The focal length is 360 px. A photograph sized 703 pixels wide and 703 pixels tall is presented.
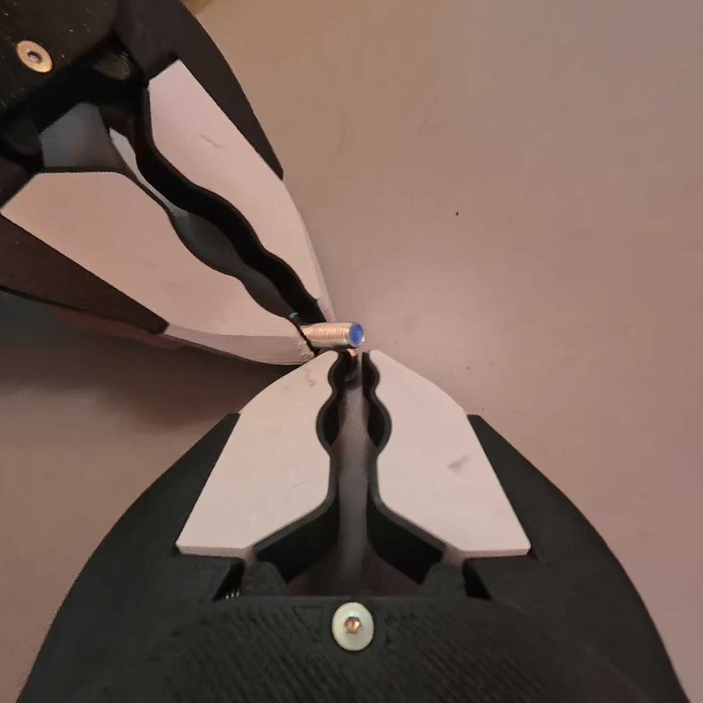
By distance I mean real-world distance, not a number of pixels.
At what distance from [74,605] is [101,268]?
0.244 ft

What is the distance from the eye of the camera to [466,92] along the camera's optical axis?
18.6 centimetres

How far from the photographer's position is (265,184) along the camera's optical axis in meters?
0.122

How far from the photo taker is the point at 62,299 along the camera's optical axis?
0.286 feet

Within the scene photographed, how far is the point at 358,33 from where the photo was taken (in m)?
0.206

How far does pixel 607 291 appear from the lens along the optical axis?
0.486 ft

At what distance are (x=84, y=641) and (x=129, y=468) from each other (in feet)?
0.376

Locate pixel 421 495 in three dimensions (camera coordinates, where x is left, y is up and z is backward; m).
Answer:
(-0.014, -0.030, -0.071)

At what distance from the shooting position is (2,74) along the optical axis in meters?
0.081

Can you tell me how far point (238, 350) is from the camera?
11.8cm

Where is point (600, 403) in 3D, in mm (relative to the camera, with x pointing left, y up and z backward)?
(-95, -21, -135)

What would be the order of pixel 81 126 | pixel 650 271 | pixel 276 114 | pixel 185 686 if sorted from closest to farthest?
pixel 185 686 → pixel 81 126 → pixel 650 271 → pixel 276 114

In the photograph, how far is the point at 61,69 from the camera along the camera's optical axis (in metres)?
0.088

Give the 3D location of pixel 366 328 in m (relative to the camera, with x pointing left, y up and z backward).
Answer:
(-0.007, 0.008, -0.156)

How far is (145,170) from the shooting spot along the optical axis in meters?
0.110

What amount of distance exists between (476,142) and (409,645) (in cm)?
19.7

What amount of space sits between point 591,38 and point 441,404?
21.0 cm

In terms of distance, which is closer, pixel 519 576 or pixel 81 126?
pixel 519 576

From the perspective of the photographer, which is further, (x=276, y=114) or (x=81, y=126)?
(x=276, y=114)

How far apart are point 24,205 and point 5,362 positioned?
13.1 cm

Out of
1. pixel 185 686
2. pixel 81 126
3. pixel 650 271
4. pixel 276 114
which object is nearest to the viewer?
pixel 185 686

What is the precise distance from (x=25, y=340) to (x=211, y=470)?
0.161m

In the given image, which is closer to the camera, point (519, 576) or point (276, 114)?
point (519, 576)
